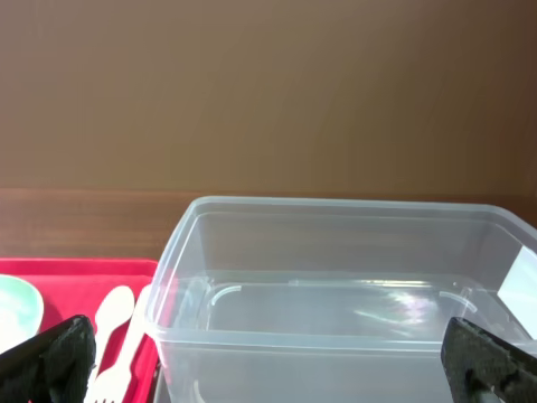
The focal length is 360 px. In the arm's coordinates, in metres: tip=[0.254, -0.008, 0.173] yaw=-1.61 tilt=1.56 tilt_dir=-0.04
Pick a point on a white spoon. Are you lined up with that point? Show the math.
White spoon: at (116, 307)
Spot straight below the gripper: below the image
Error right in the image ≈ -0.139 m
Error up in the image ≈ 0.197 m
Image right, in the arm's axes = (cos(yaw), sin(yaw)) = (cos(-1.61), sin(-1.61)) = (-0.039, -0.999)
Image up, in the arm's axes = (-sin(yaw), cos(yaw)) = (0.999, -0.039)
Move = error right × image right + error up × image up = -0.139 × (-0.039, -0.999) + 0.197 × (0.999, -0.039) = (0.202, 0.131) m
New position = tip + move = (0.254, -0.008) + (0.202, 0.131) = (0.456, 0.123) m
Distance to move = √(0.202² + 0.131²) = 0.241 m
Lined up (within 0.02 m)? 0.241 ≥ 0.02, so no
